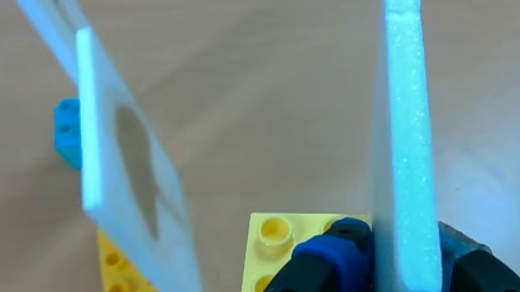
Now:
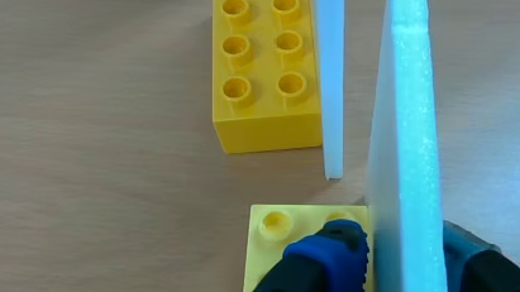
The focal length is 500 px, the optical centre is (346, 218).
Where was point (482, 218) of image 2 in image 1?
out of view
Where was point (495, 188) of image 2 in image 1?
out of view
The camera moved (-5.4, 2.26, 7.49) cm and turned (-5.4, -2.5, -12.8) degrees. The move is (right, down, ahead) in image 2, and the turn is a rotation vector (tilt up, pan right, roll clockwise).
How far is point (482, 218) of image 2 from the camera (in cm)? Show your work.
Match in image 1: out of view, so can't triangulate
Depth by eye ≈ 15.2 cm
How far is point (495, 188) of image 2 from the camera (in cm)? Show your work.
Match in image 1: out of view, so can't triangulate
Depth by eye ≈ 15.6 cm
